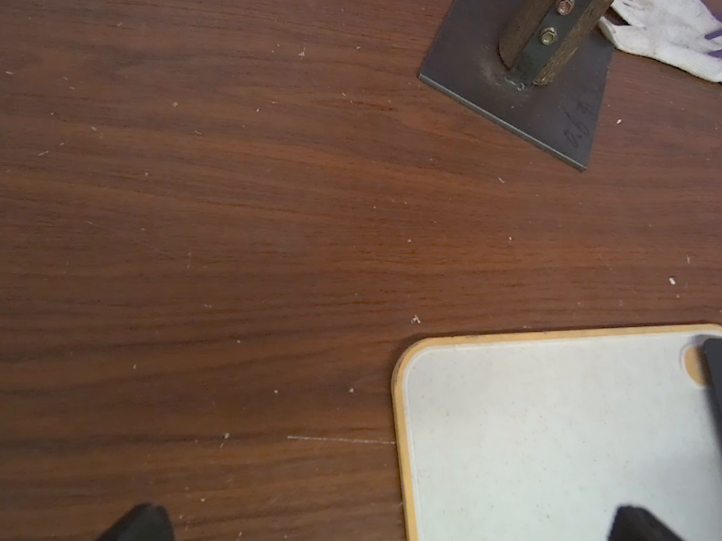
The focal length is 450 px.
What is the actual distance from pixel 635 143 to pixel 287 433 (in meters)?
0.328

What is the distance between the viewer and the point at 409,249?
27.0 centimetres

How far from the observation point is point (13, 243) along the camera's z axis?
0.230 metres

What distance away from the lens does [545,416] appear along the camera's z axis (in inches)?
9.85

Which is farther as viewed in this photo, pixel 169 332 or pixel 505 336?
pixel 505 336

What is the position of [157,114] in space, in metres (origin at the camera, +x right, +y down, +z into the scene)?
(-0.119, -0.086, 0.268)

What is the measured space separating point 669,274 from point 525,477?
179 mm

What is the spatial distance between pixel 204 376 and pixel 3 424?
0.082m

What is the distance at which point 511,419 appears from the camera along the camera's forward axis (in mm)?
246

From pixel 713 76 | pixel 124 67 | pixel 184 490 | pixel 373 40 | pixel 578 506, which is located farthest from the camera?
pixel 713 76

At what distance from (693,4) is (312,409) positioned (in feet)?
1.602

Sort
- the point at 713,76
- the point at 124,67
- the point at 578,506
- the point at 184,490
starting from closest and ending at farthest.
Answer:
the point at 184,490
the point at 578,506
the point at 124,67
the point at 713,76

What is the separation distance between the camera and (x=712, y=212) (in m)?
0.334

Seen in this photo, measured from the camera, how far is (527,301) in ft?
0.900

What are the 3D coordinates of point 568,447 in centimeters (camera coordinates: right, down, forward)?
(11.7, 9.3, 24.7)

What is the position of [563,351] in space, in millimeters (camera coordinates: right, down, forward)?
(123, 46, 266)

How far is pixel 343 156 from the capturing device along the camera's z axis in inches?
11.13

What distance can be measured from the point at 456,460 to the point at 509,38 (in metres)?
0.268

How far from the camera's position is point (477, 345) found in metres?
0.256

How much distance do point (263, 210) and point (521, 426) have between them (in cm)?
18.4

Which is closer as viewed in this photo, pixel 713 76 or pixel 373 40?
pixel 373 40

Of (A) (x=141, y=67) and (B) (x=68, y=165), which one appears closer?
(B) (x=68, y=165)

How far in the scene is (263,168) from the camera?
0.269m
